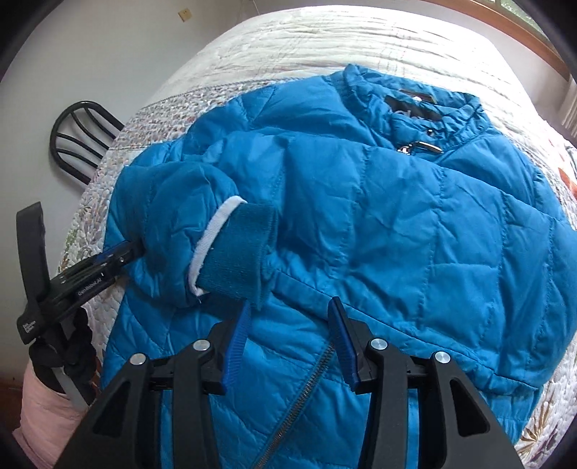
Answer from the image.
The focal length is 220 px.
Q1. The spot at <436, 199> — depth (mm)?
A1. 125

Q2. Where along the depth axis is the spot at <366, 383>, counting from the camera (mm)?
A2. 62

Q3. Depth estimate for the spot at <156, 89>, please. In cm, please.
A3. 33.9

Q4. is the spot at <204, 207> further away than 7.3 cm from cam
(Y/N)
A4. Y

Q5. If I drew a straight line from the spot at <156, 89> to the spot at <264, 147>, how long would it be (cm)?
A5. 42.4

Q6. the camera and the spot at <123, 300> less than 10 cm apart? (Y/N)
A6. N

